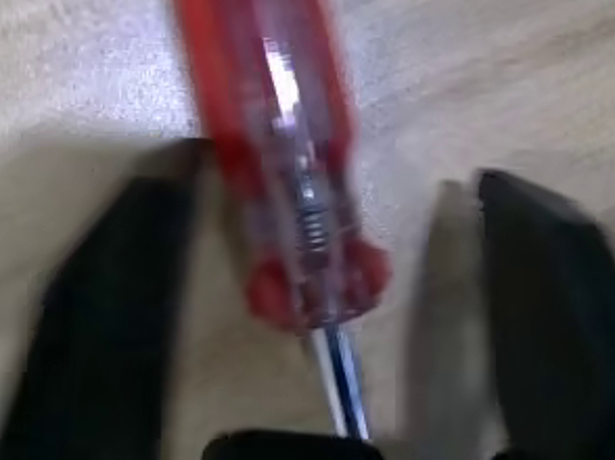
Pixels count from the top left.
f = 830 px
**Question:** Please report the distance between the lens and the surface at (325, 448). Report lengths in mm. Just the number.
**Answer:** 66

**Question:** Is the gap between the camera and the surface at (51, 394) smaller than 160mm? True or false?
**Answer:** true

**Question:** Let me know how far beyond the surface at (507, 205) the surface at (595, 141) sits along the viewing direction. Report lengths in mm. Just the number.
**Answer:** 26

**Question:** The surface at (139, 377) vs the surface at (304, 243), which is nearer the lens?
**Answer:** surface at (139, 377)

**Question:** What's the distance from my viewpoint to the surface at (95, 444)? Report lengths in mm. Just the number.
**Answer:** 79

**Question:** Now find how far the surface at (595, 141) is from the surface at (325, 448). Report lengths in mm. Just the number.
**Answer:** 88

**Question:** Straight-line distance, the surface at (139, 377) to the surface at (95, 444)? Report lengths in mm. Just the number.
**Answer:** 10

**Question:** Taking depth into account, what's the distance between the surface at (507, 205) and the surface at (304, 243)? Report lengths in mm. Just the number.
**Answer:** 27

